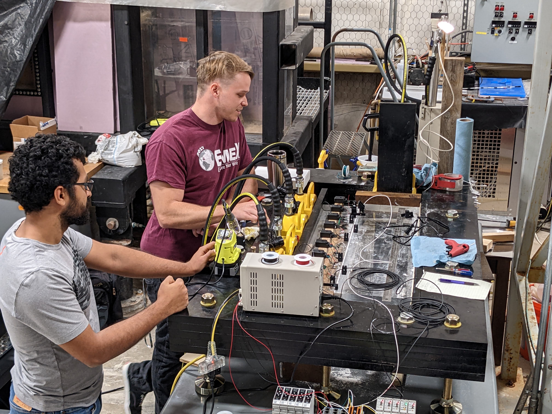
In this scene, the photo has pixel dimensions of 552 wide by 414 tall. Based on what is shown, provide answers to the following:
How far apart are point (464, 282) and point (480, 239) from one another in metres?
0.51

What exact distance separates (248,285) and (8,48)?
9.04 feet

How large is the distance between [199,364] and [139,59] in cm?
282

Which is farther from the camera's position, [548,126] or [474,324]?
[548,126]

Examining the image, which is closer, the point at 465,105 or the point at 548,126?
the point at 548,126

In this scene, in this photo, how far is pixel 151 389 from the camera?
2430mm

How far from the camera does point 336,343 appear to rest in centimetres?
175

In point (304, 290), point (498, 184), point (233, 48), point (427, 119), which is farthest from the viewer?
point (498, 184)

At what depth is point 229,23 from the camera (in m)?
4.10

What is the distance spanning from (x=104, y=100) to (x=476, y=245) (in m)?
2.77

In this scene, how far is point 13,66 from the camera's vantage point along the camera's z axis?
371 cm

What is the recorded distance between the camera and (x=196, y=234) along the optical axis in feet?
8.39

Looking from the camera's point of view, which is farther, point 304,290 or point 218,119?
point 218,119

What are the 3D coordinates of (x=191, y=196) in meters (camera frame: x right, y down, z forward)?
(-0.37, -0.04, 2.58)

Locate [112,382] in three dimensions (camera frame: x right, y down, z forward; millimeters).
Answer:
(-891, 954, 3254)

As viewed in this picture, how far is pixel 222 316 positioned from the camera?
182cm

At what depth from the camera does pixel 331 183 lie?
295cm

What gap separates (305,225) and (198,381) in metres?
0.83

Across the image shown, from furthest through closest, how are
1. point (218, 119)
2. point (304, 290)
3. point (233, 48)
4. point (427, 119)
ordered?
point (233, 48)
point (427, 119)
point (218, 119)
point (304, 290)

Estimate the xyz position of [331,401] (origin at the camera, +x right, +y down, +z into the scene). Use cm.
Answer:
(18, 62, 190)

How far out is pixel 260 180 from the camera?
8.28ft

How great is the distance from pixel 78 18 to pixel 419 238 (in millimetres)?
2801

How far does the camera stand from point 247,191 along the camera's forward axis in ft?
9.23
